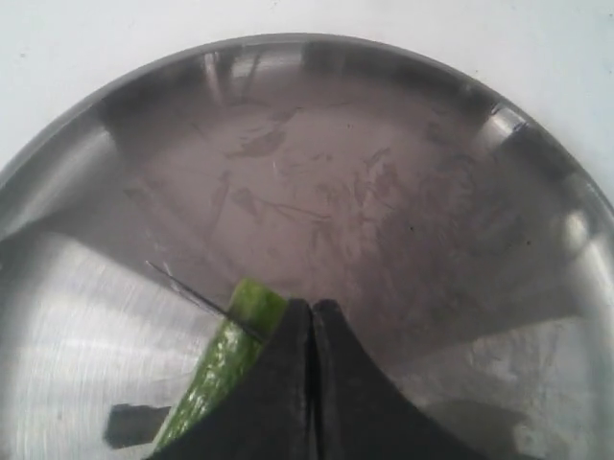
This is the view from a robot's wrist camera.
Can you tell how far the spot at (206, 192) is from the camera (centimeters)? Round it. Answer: Close to 18 centimeters.
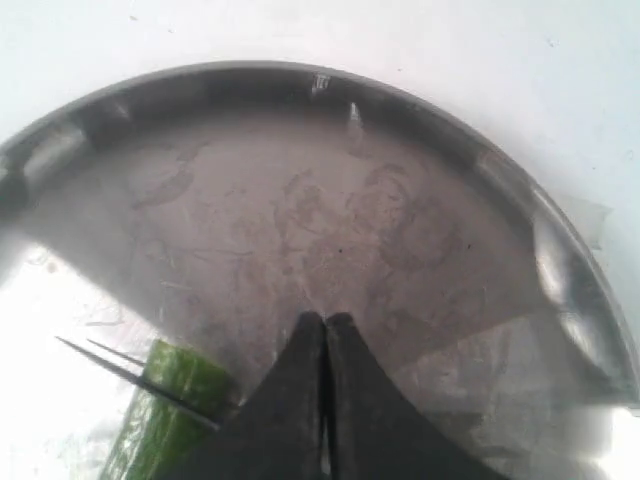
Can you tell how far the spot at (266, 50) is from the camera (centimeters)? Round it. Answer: Close to 21 centimeters.
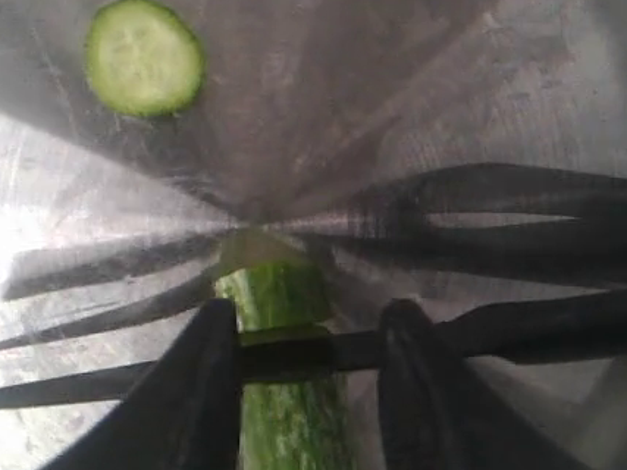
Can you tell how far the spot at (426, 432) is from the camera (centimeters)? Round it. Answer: Close to 9 centimeters.
